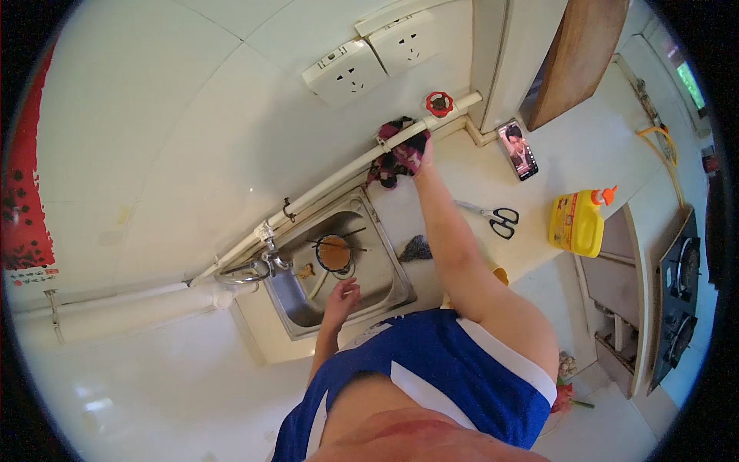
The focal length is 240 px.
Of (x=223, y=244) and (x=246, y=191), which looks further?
(x=223, y=244)

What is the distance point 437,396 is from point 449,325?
0.385 ft

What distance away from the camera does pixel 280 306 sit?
86.1 cm

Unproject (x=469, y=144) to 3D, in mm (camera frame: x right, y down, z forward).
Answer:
(299, -243, 593)

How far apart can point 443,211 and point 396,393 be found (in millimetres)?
349

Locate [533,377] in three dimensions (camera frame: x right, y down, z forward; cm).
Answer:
(15.3, 13.3, 13.8)

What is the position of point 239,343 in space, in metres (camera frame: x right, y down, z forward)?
(-0.556, 0.506, 0.854)

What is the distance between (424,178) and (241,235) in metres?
0.57

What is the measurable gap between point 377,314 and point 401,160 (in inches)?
18.12

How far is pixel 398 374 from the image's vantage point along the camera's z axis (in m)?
0.21

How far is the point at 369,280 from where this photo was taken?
882 mm

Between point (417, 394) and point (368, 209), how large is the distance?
0.57 m

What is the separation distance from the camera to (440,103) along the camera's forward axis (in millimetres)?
372

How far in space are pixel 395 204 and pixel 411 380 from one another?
1.768 feet

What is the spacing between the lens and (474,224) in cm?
60.8

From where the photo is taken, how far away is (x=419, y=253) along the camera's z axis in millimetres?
645

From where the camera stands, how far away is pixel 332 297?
1.794 feet

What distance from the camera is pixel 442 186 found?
46.7 cm

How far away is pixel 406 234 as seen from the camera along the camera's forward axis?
682 mm
